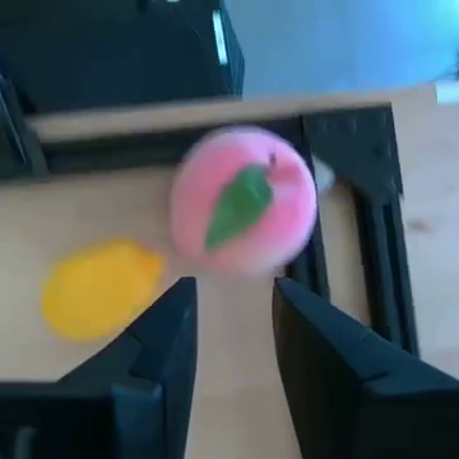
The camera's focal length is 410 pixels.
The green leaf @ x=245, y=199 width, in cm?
About 2.1 cm.
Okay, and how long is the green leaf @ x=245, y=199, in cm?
About 4.0 cm.
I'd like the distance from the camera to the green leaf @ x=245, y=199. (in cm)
About 18.2 cm.
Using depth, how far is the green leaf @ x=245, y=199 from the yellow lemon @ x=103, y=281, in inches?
About 3.2 in.
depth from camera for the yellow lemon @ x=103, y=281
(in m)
About 0.207 m.
